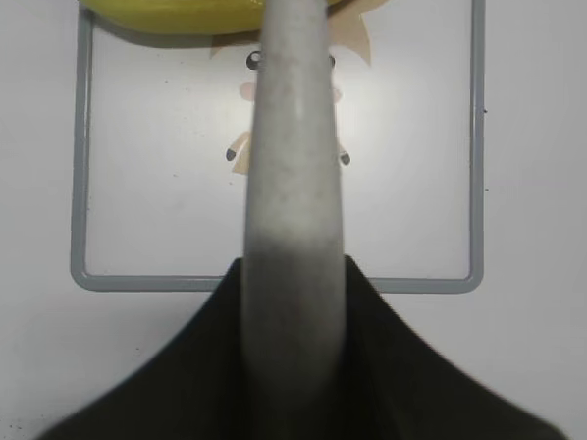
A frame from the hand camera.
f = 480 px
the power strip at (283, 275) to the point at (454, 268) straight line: no power strip visible
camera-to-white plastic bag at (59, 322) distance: not found
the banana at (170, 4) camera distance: 0.227m
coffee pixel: not in this picture
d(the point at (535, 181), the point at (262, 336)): 0.237m
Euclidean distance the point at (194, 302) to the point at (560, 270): 0.204m
